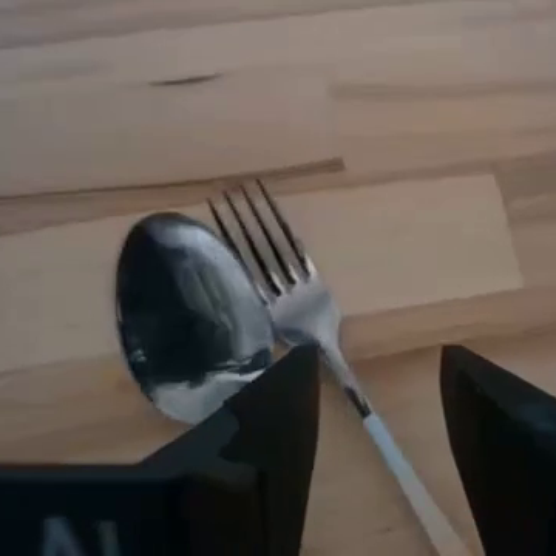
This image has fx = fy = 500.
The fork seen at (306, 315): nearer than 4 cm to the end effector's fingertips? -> no
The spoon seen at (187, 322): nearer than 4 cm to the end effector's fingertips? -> no
